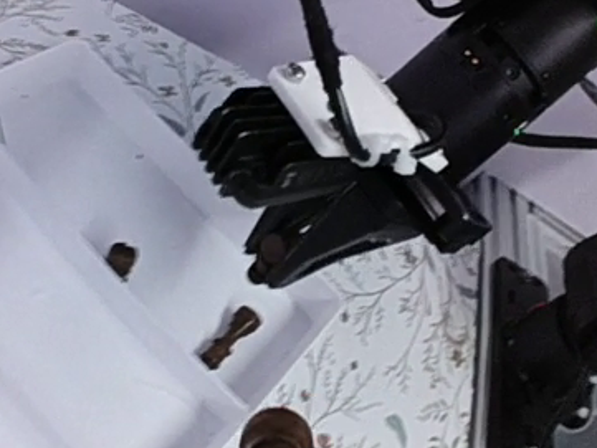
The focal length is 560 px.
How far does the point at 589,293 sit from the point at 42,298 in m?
0.356

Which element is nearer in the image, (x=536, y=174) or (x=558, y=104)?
(x=558, y=104)

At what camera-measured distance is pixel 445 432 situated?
0.380 metres

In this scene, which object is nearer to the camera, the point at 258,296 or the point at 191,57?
the point at 258,296

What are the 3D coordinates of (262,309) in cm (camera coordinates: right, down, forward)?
(-2.3, 5.6, 36.4)

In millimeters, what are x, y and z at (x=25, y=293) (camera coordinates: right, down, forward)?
(-154, 41, 292)

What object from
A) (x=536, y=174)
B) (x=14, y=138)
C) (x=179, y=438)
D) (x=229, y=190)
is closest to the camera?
(x=229, y=190)

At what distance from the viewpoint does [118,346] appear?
1.000 ft

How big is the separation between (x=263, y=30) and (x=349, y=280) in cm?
25.3

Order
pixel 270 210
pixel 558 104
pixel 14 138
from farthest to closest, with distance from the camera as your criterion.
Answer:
1. pixel 558 104
2. pixel 14 138
3. pixel 270 210

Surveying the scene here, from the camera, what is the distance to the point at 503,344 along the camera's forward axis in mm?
447

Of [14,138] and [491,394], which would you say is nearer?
[14,138]

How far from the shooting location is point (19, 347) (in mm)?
275

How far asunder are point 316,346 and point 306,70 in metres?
0.231

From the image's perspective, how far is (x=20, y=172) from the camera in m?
0.307

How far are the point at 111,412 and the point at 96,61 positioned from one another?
0.239 m

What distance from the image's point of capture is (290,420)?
11.7cm

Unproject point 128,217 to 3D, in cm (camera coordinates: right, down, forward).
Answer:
(-11.0, -0.4, 35.2)

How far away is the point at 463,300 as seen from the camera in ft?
1.525

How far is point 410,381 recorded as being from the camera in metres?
0.392

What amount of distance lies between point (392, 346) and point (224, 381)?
137 millimetres

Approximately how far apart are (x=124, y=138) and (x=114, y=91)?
34 mm

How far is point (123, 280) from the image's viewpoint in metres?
0.323
